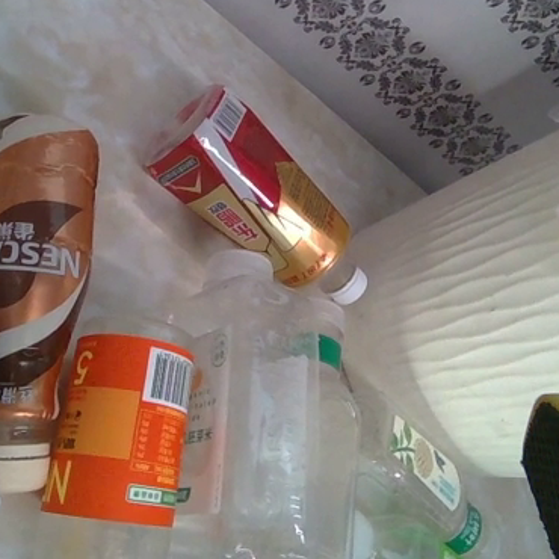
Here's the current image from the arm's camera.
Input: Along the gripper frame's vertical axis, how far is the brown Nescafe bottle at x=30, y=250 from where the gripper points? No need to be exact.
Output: 6cm down.
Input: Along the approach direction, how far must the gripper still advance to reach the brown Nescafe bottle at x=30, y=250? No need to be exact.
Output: 15cm.
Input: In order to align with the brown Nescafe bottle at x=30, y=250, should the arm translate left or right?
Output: Left!
